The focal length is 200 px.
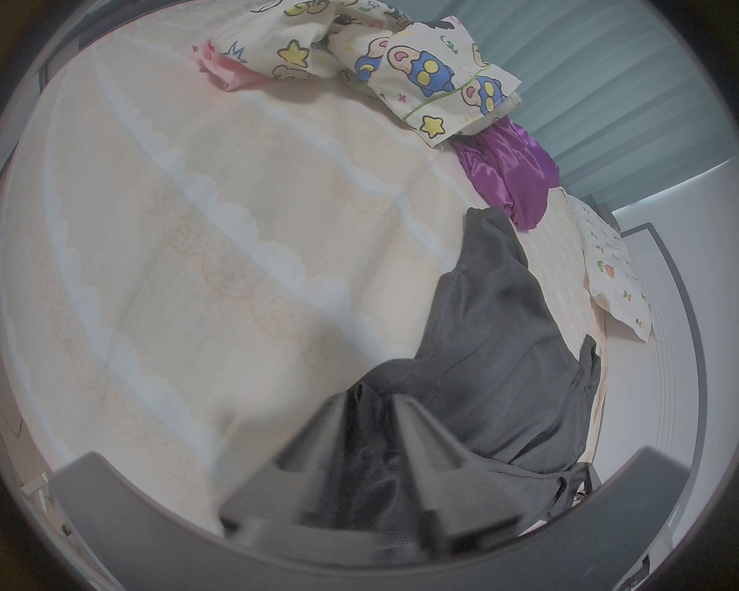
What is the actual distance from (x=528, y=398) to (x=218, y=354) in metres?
0.22

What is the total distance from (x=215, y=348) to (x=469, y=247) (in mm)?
160

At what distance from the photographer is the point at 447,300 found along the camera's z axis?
114 mm

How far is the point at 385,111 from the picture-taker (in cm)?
14.8

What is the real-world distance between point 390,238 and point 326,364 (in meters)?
0.08

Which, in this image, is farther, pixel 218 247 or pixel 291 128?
pixel 291 128

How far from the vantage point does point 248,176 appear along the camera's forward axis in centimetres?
8.4

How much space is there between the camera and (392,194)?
12.2 cm

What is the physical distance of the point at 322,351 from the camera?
0.08 meters

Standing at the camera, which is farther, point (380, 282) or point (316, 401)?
point (380, 282)

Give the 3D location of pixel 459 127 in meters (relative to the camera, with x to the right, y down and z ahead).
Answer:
(0.086, -0.158, 0.143)

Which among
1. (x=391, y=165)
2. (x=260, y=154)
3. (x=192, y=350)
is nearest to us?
(x=192, y=350)

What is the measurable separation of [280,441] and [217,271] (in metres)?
0.07

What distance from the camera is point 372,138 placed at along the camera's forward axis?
129 millimetres

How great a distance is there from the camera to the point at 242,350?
0.07 m

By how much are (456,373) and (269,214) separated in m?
0.13

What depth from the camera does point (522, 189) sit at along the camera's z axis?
169 millimetres

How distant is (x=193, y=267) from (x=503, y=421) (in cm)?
20.6

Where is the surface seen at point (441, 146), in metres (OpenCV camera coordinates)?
(0.076, -0.154, 0.170)

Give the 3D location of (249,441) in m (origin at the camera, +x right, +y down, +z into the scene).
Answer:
(-0.047, 0.058, 0.061)

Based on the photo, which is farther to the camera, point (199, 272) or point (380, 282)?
point (380, 282)

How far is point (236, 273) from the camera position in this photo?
75 mm

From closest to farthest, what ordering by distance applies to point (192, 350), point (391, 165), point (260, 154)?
point (192, 350), point (260, 154), point (391, 165)
